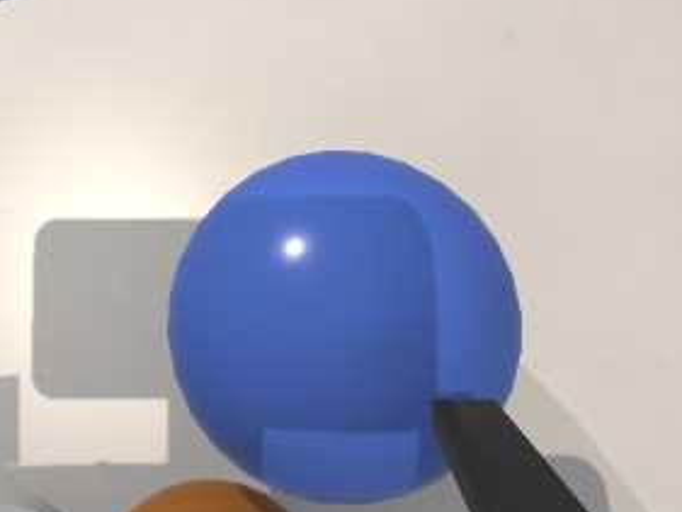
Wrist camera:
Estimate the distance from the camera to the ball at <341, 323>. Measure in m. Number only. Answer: 0.144
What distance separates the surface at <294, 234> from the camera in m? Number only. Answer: 0.148
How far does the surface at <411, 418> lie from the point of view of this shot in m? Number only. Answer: 0.148
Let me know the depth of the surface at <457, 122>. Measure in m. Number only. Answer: 0.206
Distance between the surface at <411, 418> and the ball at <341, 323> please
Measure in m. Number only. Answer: 0.017
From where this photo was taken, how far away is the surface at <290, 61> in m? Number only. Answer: 0.200
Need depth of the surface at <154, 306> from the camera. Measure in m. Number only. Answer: 0.195
